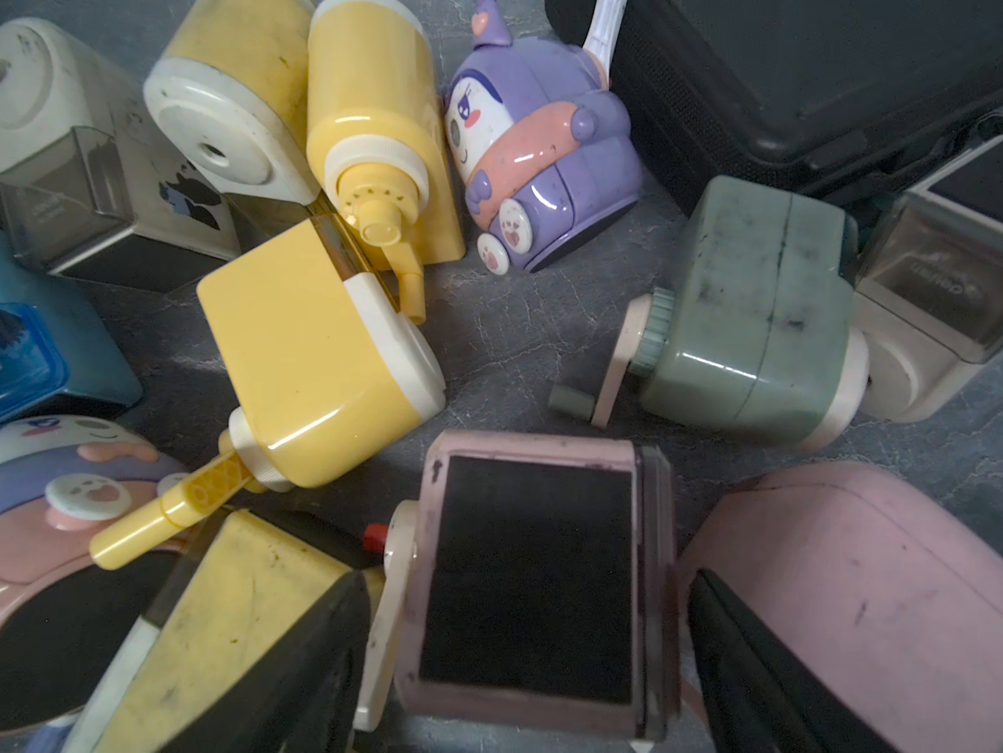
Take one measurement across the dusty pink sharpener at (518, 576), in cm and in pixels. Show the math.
Real size ≈ 5.8 cm
Endpoints: (409, 560), (676, 601)
Size in pixels = √((676 − 409)² + (601 − 560)²) = 270 px
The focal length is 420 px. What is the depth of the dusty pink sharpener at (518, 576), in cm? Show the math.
Distance = focal length × real size / size in pixels = 420 × 5.8 / 270 = 9.0 cm
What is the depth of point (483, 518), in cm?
9.3
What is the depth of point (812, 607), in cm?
9.6
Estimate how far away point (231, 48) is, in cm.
14.7
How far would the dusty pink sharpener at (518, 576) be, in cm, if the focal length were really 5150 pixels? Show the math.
Distance = focal length × real size / size in pixels = 5150 × 5.8 / 270 = 110.6 cm
